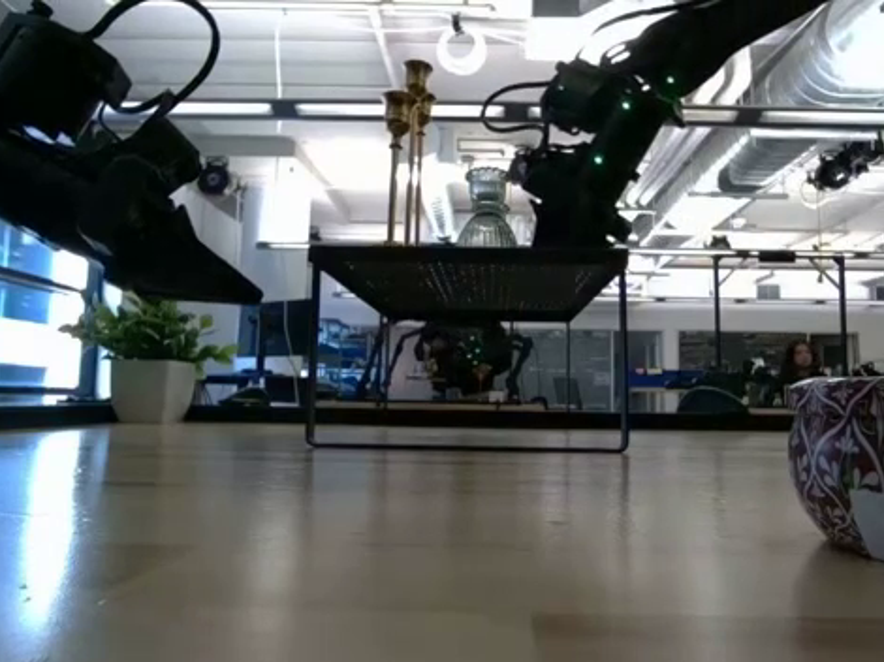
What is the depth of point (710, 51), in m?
0.578
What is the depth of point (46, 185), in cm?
38.8
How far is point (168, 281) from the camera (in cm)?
40.7
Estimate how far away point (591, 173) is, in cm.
62.9
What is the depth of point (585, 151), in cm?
63.8
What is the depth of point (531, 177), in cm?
59.2
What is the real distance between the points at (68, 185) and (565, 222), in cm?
40.3
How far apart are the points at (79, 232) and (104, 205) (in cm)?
1.9
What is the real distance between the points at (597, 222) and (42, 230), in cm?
51.5
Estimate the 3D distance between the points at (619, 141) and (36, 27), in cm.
47.8
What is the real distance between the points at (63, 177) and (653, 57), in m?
0.502
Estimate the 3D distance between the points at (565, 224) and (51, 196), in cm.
41.2
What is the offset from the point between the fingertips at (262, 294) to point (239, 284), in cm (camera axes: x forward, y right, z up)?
-1.3, -1.1, 0.6
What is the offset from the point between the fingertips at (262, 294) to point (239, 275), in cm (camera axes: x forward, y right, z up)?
-1.3, -1.1, 1.2
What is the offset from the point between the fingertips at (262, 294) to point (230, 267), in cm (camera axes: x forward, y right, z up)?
-1.6, -1.7, 1.7
